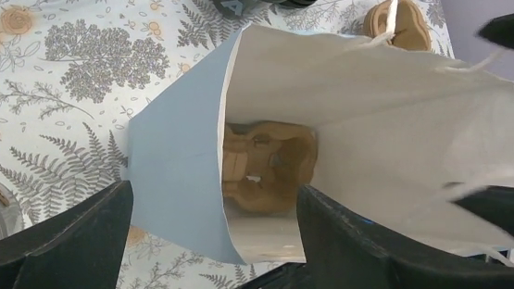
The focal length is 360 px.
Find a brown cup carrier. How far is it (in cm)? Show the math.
Location: (269, 160)
Endpoints: (269, 122), (269, 212)
Size in the image = 212 - 122 = 90 px
True size ≈ 10.7 cm
Depth = focal length × true size / size in the image = 360 × 10.7 / 90 = 42.8 cm
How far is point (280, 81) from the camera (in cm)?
26.1
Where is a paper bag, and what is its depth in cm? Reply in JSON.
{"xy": [405, 128], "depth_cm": 31.2}
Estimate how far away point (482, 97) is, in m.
0.256
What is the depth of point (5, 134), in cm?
34.8
